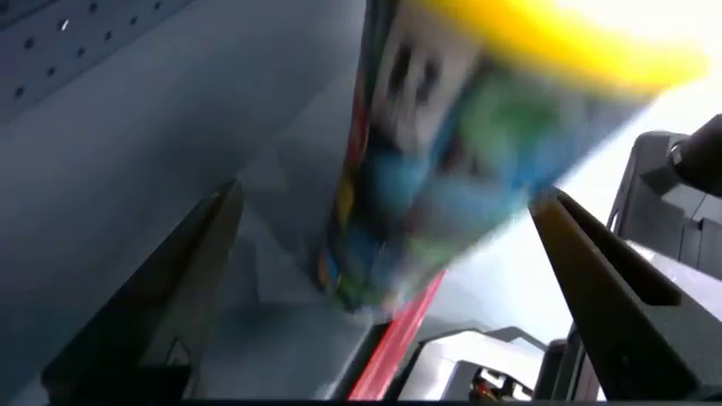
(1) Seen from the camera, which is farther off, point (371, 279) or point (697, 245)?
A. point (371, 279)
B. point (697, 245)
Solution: B
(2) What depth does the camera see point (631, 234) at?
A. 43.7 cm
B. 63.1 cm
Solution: A
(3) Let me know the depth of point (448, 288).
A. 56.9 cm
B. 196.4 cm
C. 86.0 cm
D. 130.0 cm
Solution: D
